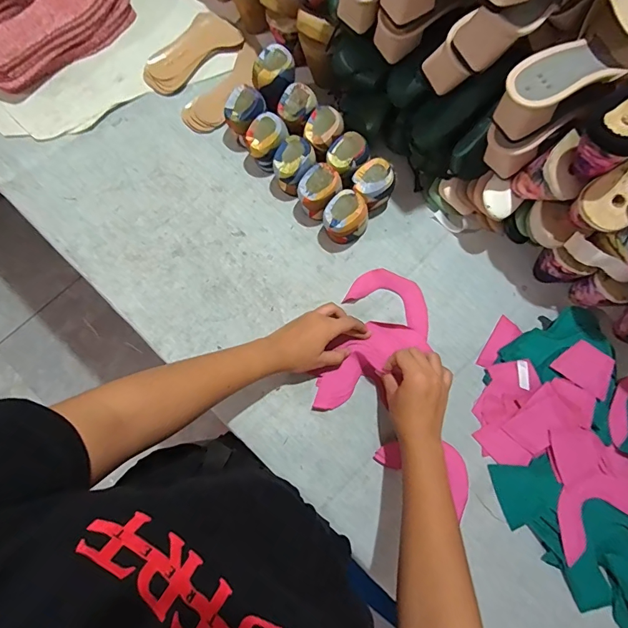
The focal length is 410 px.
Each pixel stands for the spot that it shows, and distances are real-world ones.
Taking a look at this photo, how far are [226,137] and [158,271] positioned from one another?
23.6cm

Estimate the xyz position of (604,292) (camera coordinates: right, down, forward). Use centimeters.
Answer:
(36.7, -2.7, 52.0)

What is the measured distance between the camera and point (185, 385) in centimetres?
39.7

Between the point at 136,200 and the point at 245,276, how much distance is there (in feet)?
0.65

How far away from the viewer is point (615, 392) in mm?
561

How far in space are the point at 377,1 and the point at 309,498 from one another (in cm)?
58.8

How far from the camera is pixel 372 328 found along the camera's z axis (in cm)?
57.1

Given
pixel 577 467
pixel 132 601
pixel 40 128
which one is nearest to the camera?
pixel 132 601

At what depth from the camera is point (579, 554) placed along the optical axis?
1.662ft

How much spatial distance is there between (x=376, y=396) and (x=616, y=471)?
323 mm

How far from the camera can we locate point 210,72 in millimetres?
647

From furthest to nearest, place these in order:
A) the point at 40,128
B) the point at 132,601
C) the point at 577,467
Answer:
the point at 40,128 > the point at 577,467 > the point at 132,601

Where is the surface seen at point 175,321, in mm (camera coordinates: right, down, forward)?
(-188, 11, 561)

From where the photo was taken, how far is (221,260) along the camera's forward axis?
58.8 centimetres

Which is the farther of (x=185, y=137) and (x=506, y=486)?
(x=185, y=137)

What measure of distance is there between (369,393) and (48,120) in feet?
2.02

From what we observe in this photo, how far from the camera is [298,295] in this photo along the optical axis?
58.6 cm

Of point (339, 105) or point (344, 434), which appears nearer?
point (344, 434)

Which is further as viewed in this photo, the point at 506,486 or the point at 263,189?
the point at 263,189

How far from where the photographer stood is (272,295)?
582 mm

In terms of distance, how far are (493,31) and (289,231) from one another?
332 millimetres

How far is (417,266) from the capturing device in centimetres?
60.4

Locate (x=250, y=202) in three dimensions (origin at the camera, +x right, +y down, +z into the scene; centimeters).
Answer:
(-9.5, -16.6, 61.2)
